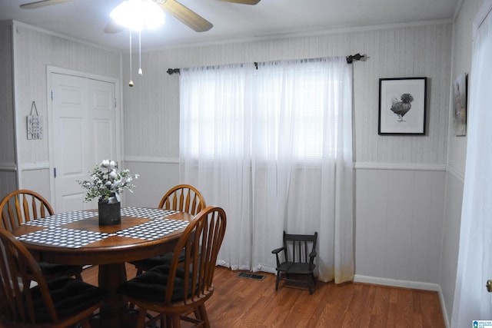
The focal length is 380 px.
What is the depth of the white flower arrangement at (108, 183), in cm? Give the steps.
Opposite edges: (77, 180), (135, 180)
Actual size ~ 37.3 cm
Size in pixels = 135 - 77 = 58 px
Depth = focal length * actual size / size in pixels = 380 * 37.3 / 58 = 244.4 cm
